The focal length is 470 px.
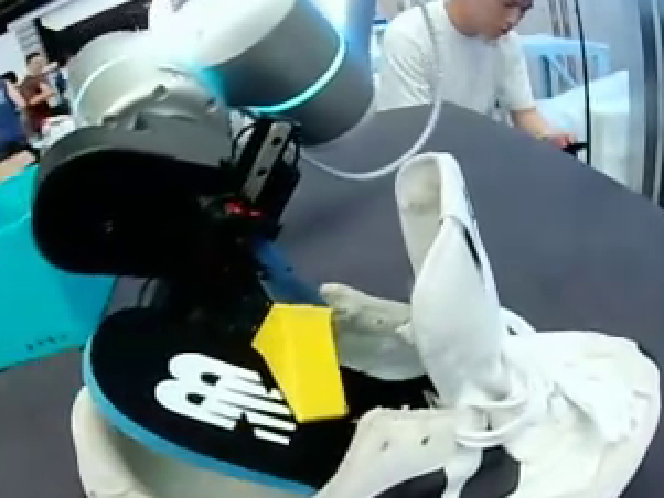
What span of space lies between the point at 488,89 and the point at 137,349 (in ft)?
3.87

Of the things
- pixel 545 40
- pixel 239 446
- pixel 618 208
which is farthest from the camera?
pixel 545 40

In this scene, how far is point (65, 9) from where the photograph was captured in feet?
17.74

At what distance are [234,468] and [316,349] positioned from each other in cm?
5.1

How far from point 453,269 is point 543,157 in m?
0.59

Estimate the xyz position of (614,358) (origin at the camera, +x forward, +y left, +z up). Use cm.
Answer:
(19.9, -14.4, -4.5)

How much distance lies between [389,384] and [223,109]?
0.19 m

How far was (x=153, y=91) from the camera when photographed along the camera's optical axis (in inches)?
9.68

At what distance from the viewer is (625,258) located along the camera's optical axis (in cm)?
38.0

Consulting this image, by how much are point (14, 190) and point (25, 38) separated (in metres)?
6.72

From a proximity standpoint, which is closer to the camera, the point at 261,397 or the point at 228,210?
the point at 261,397

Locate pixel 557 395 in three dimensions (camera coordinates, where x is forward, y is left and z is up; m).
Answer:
(0.172, -0.096, -0.055)

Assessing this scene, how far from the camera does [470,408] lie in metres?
0.15

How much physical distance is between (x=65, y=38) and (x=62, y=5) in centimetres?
57.8

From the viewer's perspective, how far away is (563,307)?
335 mm

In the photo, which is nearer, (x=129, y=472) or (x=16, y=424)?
(x=129, y=472)

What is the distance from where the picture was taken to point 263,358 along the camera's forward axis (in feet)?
0.53

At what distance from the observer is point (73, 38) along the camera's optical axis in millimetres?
5509

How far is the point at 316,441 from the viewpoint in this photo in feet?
0.47

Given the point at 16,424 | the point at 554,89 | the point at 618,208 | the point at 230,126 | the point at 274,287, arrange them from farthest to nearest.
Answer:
the point at 554,89
the point at 618,208
the point at 16,424
the point at 230,126
the point at 274,287

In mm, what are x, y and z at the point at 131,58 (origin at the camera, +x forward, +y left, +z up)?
(269, 123, 131)

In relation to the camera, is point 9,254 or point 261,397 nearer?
point 261,397

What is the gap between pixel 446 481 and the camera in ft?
0.49
